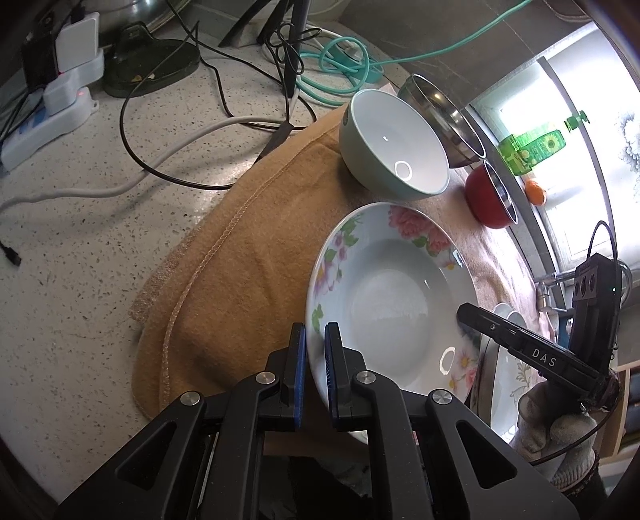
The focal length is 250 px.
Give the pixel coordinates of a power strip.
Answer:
(52, 109)

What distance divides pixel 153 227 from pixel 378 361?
0.19 metres

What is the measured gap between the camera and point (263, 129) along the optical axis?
22.2cm

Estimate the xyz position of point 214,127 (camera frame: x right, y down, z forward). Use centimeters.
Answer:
(-8.1, -11.1, 16.3)

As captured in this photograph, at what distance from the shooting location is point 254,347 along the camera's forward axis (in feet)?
0.46

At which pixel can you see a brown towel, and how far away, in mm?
(256, 256), 152 mm

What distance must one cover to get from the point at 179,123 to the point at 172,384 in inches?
8.78

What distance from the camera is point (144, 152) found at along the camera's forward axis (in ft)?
0.53

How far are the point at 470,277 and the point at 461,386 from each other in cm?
9.9

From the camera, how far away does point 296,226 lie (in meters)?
0.17

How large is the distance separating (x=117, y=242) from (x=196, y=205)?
0.07 meters

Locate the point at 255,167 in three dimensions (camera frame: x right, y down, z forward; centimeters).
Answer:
(-4.4, -7.1, 16.4)

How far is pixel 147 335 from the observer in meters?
0.11

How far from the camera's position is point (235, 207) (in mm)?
150

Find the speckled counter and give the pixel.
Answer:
[80,256]

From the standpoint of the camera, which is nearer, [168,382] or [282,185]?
[168,382]

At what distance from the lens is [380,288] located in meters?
0.18

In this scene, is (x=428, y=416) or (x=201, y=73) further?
(x=201, y=73)

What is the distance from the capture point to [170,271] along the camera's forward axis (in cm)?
12.8

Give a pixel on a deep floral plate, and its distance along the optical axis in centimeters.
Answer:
(390, 288), 18.5 centimeters

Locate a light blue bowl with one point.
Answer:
(394,144)

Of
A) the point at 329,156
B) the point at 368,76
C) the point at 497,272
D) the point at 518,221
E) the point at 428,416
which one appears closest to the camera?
the point at 428,416
